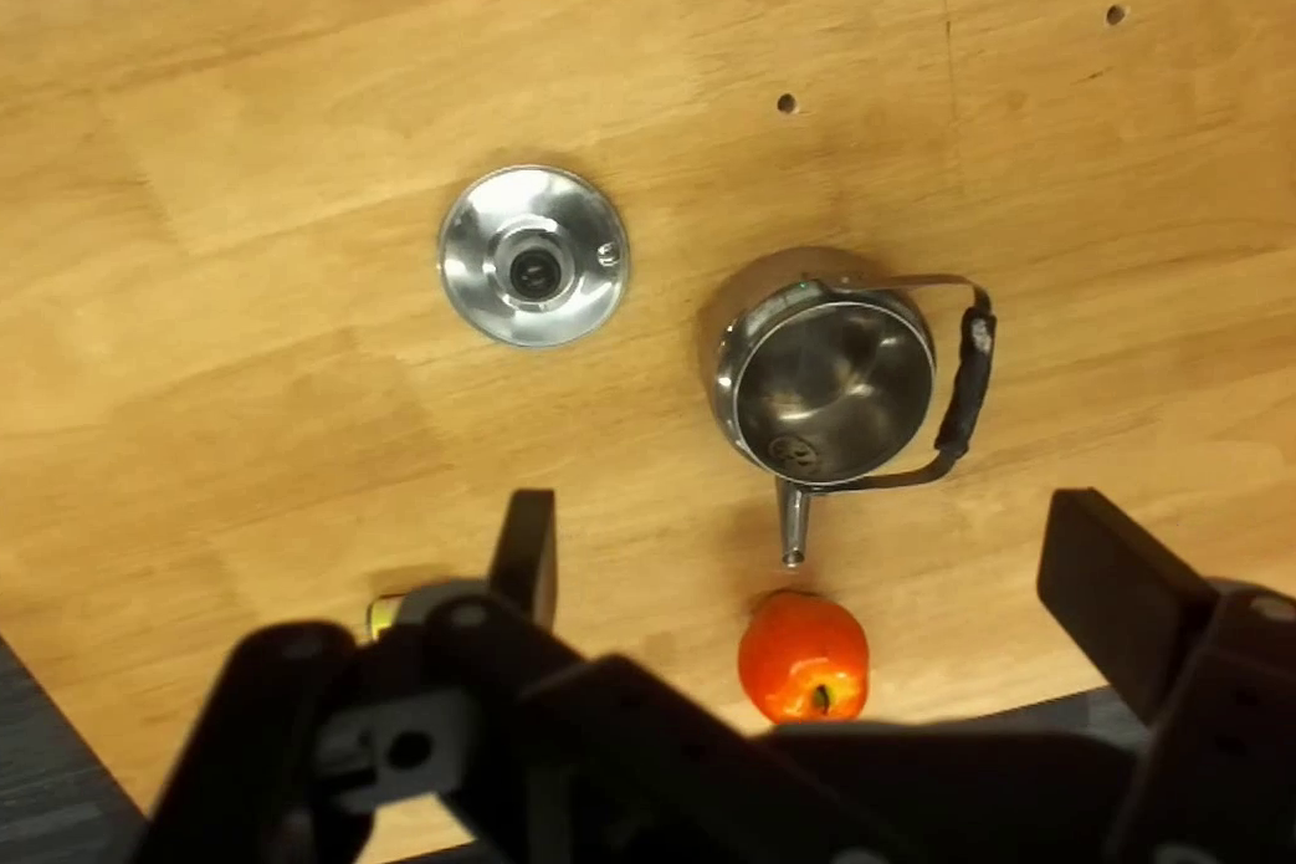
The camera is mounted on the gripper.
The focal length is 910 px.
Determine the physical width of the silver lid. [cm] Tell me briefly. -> 9.4 centimetres
